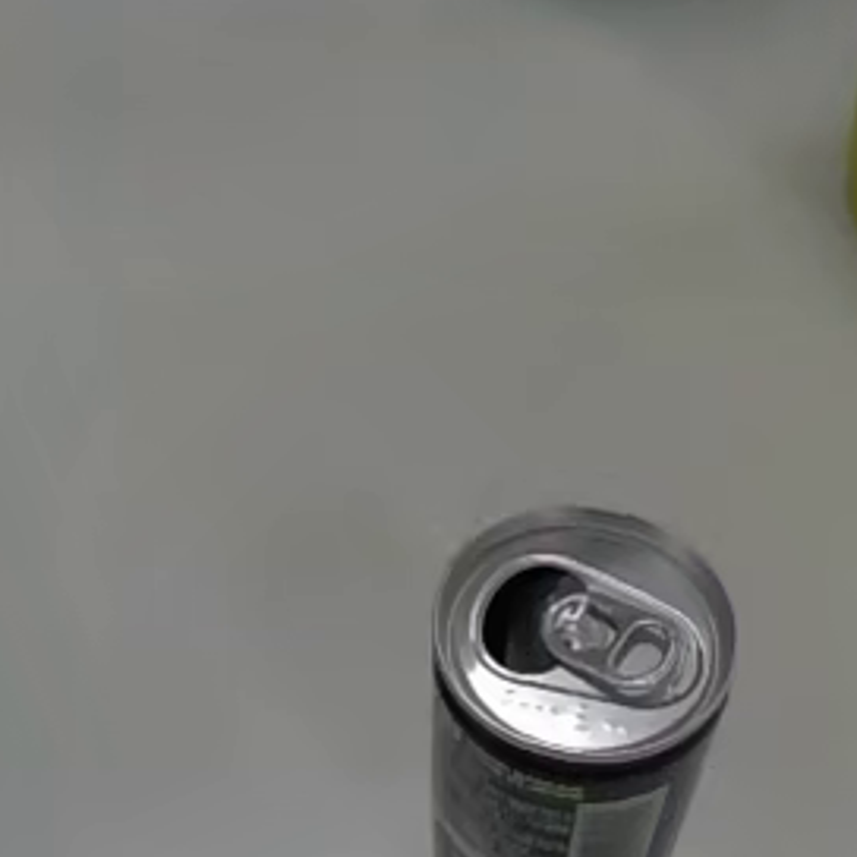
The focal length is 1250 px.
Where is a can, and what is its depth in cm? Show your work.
Location: (578, 704)
Edges: (436, 741), (707, 741)
Size in the image = 707 - 436 = 271 px
Physical size ≈ 4.7 cm
Depth = focal length × physical size / size in the image = 1250 × 4.7 / 271 = 21.7 cm
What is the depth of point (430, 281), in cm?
41.6
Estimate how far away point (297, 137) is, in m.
0.465
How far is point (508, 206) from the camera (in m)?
0.444
